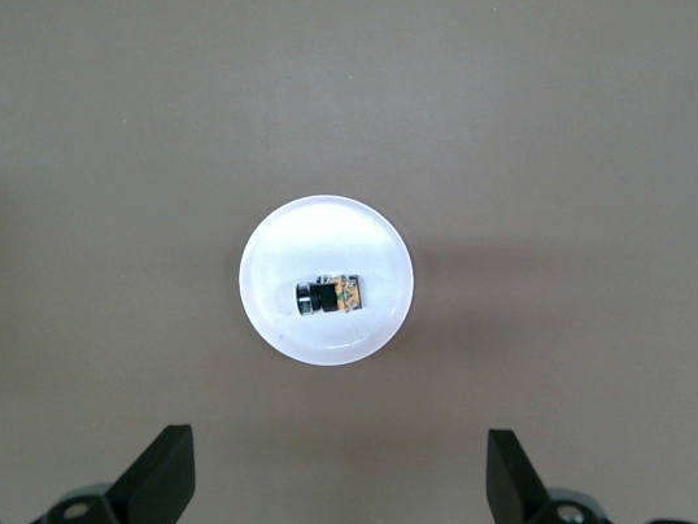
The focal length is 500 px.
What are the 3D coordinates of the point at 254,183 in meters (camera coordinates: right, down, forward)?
(-0.099, -0.084, 0.541)

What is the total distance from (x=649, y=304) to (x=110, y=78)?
62.8 centimetres

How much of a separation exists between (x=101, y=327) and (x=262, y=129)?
288mm

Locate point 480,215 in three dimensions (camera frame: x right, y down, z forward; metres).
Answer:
(0.142, -0.050, 0.533)

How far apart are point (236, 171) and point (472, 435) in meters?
0.40

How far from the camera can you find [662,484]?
22.62 inches

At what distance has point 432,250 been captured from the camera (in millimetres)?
542

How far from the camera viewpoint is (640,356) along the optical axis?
21.63 inches

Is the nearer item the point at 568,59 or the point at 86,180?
the point at 568,59

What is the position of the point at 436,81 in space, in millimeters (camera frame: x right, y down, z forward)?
(90, -187, 511)

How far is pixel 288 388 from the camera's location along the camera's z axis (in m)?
0.58

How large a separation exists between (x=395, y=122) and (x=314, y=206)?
0.400 feet

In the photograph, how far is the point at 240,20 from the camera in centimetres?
51.2

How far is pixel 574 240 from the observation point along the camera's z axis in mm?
531

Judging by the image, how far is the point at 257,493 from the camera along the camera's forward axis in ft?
1.99

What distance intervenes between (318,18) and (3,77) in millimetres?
333

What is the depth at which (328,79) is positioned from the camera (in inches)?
20.35

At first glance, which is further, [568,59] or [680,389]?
[680,389]

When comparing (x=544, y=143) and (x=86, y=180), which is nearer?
(x=544, y=143)

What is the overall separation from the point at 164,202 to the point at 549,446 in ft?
1.70

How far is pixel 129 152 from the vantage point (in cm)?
54.2
